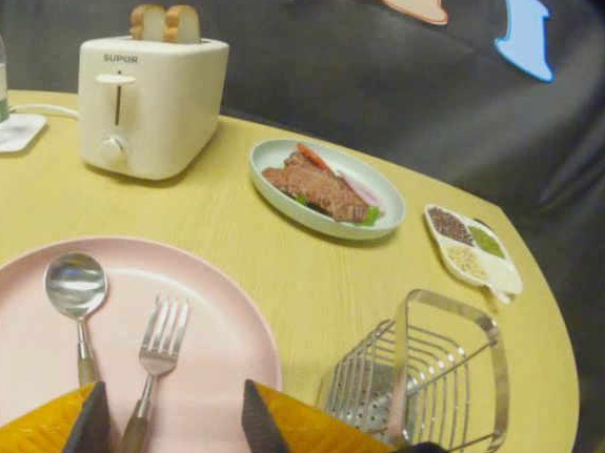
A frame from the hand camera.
What is the true 3D distance from point x=214, y=343 to point x=221, y=62? Round it.
37 centimeters
Check whether point x=148, y=81 lies at a greater depth than point x=208, y=81. Answer yes or no.
no
Give me the range from the camera to point x=244, y=323. Round it.
22 centimeters
